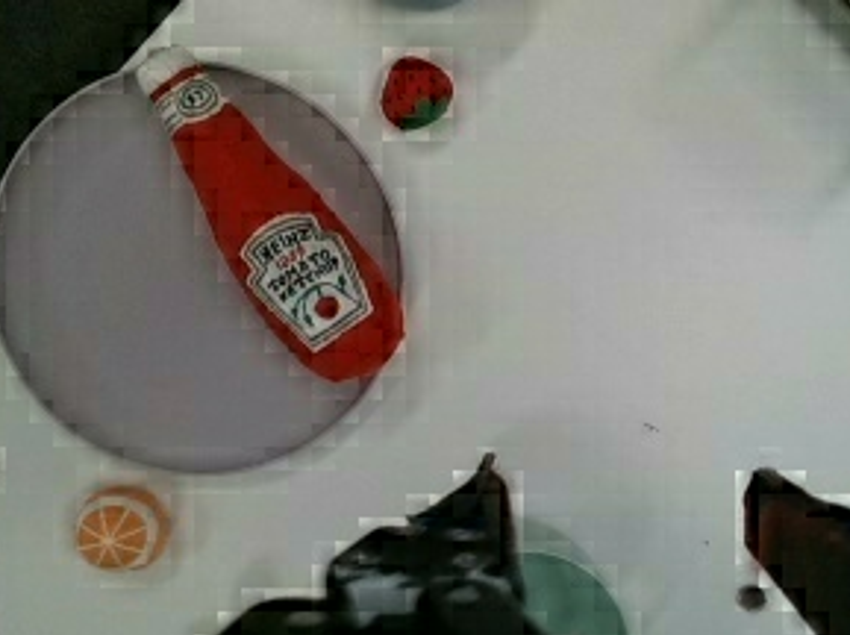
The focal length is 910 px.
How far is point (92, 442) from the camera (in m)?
0.553
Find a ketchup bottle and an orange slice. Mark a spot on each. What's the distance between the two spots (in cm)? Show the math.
Ketchup bottle: pixel (310, 274), depth ≈ 51.7 cm
Orange slice: pixel (122, 521), depth ≈ 56.3 cm
Difference in the image plane ≈ 19.4 cm
Depth difference = 56.3 - 51.7 = 4.6 cm
Total distance = √(difference in the image plane² + depth difference²) = √(19.4² + 4.6²) = 19.9 cm
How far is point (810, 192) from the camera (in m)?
0.576
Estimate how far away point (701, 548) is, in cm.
56.8
